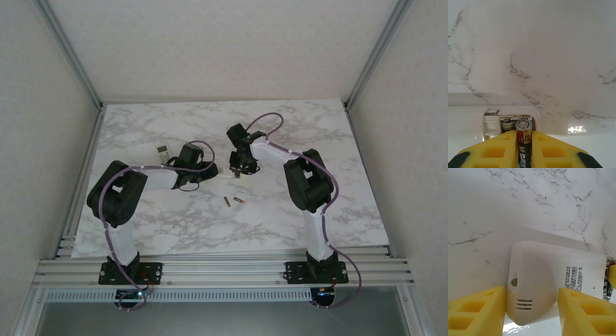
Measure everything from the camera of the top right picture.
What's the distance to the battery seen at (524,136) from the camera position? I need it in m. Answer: 0.081 metres
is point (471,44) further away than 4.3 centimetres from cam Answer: Yes
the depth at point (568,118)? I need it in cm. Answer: 9.5 centimetres
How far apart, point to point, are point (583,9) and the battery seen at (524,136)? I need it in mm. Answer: 79 millimetres
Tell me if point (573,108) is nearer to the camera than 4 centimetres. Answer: No
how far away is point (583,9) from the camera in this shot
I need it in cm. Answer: 7.6 centimetres
